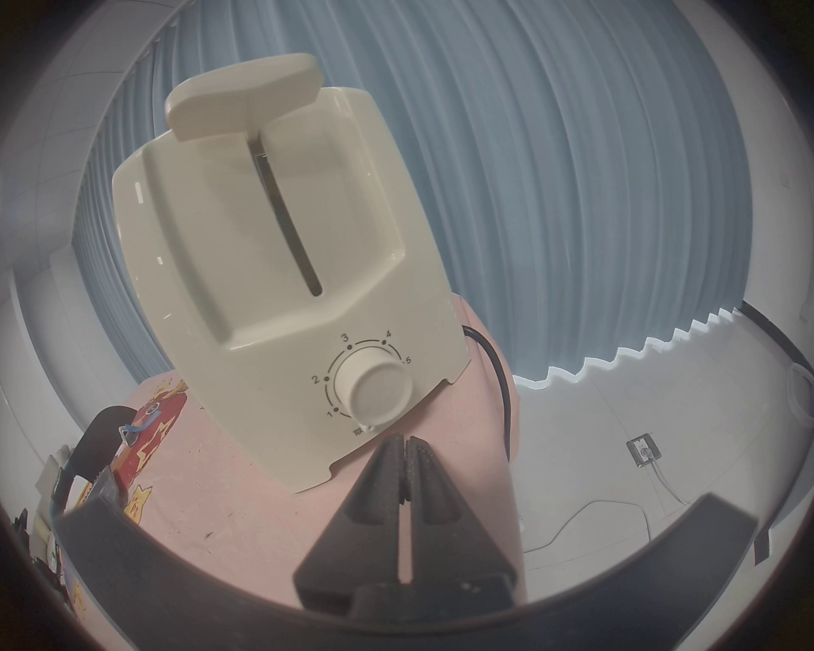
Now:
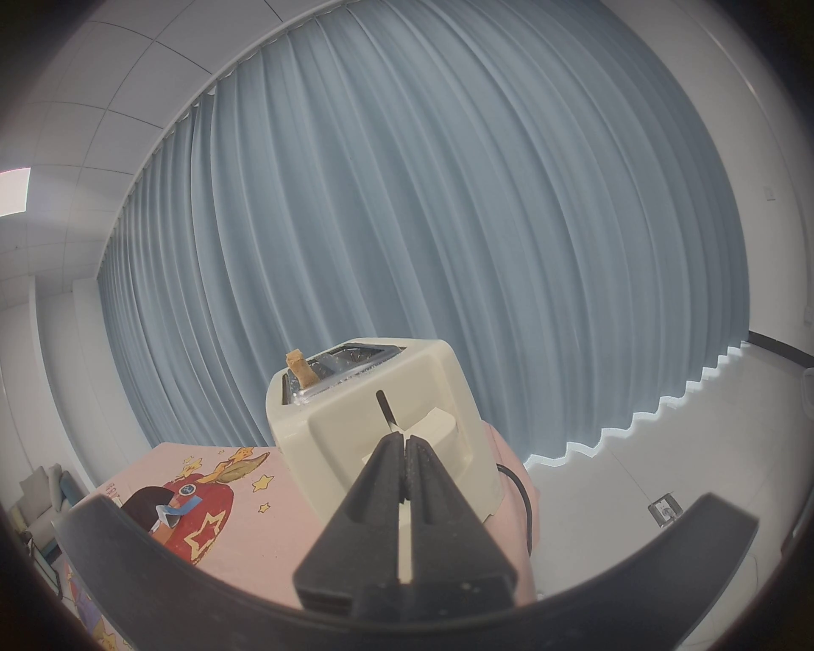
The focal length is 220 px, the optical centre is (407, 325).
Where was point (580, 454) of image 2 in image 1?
[561, 380]
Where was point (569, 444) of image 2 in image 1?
[550, 368]
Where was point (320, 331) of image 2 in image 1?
hidden
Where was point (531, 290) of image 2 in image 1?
[522, 195]
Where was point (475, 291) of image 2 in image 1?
[460, 191]
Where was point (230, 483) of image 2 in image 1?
[187, 390]
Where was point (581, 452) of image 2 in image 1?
[562, 378]
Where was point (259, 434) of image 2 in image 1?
hidden
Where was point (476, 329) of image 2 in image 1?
[460, 234]
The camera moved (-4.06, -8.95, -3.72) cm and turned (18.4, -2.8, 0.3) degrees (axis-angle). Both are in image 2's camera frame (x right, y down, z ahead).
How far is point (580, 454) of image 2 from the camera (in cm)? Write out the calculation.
In image 1: (561, 380)
Lens distortion: too large to triangulate
Estimated depth ~ 80.2 cm
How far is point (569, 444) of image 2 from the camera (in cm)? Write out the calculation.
In image 1: (550, 368)
Lens distortion: too large to triangulate
Estimated depth ~ 85.0 cm
